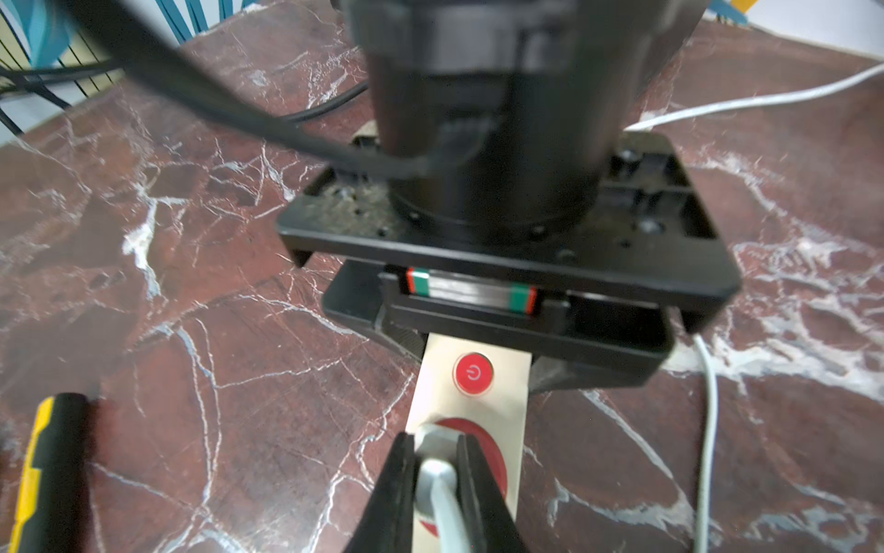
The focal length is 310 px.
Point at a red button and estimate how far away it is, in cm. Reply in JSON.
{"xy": [473, 374], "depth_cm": 13.1}
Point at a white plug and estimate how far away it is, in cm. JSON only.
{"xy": [436, 471], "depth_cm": 7.7}
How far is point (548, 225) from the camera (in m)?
0.064
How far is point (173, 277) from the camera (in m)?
0.203
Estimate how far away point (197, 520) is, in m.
0.140
